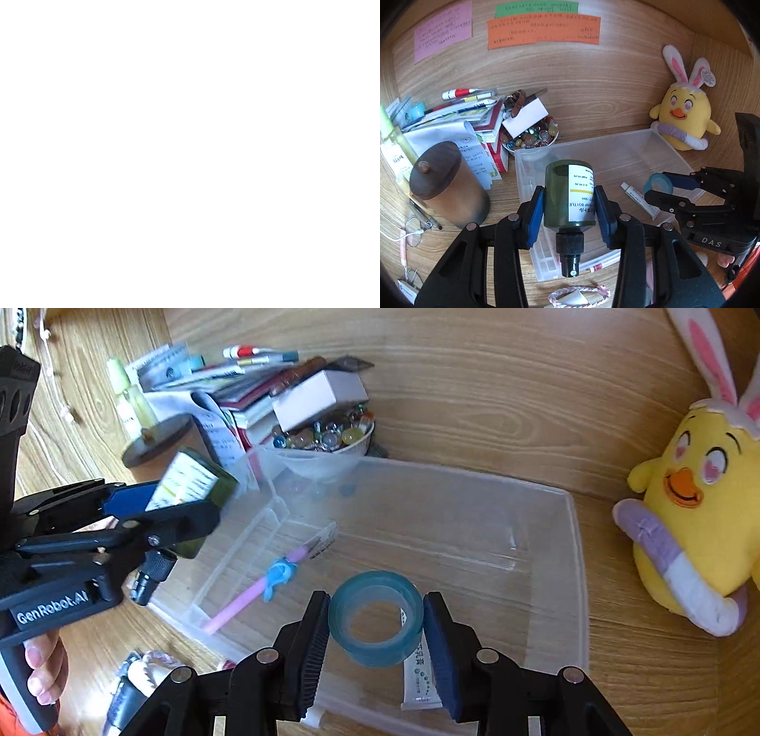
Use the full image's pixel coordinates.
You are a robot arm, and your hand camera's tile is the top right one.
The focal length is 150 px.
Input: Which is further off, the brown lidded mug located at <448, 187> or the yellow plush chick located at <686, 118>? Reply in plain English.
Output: For the brown lidded mug located at <448, 187> versus the yellow plush chick located at <686, 118>, the deeper object is the yellow plush chick.
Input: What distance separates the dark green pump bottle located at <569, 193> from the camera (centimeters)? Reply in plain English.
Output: The range from the camera to the dark green pump bottle located at <569, 193> is 9.7 cm.
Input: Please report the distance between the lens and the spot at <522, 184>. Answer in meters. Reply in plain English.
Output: In this image, the depth of the spot at <522, 184> is roughly 0.152 m.
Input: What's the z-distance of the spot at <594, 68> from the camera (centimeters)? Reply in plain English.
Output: The distance between the lens and the spot at <594, 68> is 25.7 cm.
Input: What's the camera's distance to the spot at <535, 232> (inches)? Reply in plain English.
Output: Looking through the camera, the spot at <535, 232> is about 3.0 in away.
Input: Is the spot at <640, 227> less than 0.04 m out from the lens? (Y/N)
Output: N
